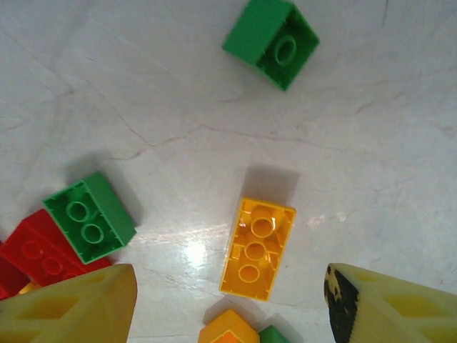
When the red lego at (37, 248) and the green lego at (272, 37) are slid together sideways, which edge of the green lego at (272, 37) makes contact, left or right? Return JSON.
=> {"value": "left"}
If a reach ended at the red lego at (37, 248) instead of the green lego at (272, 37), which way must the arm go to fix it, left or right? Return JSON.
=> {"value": "right"}
